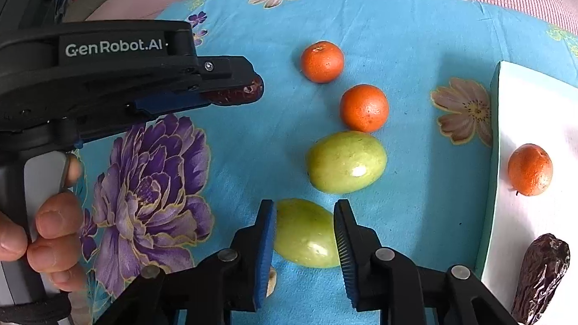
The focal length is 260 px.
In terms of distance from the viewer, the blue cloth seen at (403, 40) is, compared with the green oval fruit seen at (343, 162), farther.
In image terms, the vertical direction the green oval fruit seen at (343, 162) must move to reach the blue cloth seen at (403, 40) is up.
